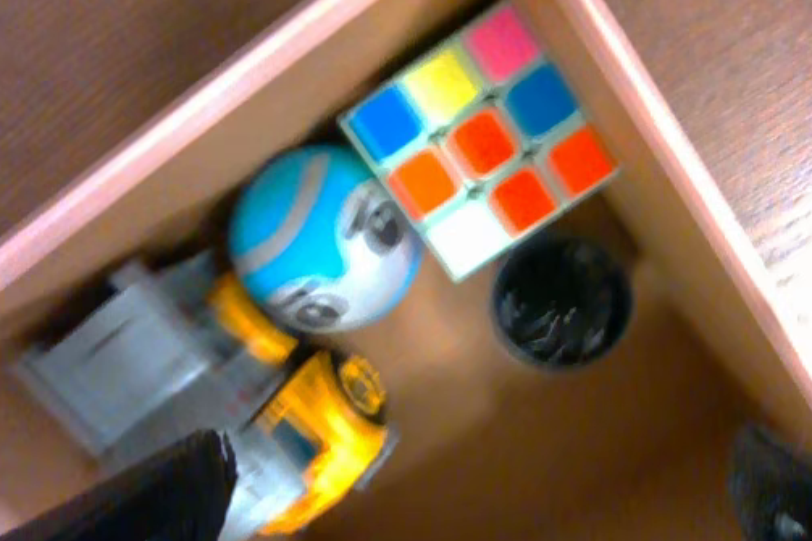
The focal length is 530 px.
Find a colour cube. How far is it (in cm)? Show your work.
Pixel: (477, 141)
Opposite edges: (421, 59), (540, 226)
Apparent size = √((540 - 421)² + (226 - 59)²) = 205 px
True size ≈ 5.9 cm
Depth = focal length · true size / apparent size = 530 · 5.9 / 205 = 15.3 cm
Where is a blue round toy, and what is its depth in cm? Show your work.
Pixel: (323, 241)
Opposite edges: (263, 170), (375, 319)
Apparent size = √((375 - 263)² + (319 - 170)²) = 186 px
True size ≈ 5.9 cm
Depth = focal length · true size / apparent size = 530 · 5.9 / 186 = 16.8 cm
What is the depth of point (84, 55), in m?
0.20
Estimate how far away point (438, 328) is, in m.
0.22
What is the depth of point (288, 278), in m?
0.16
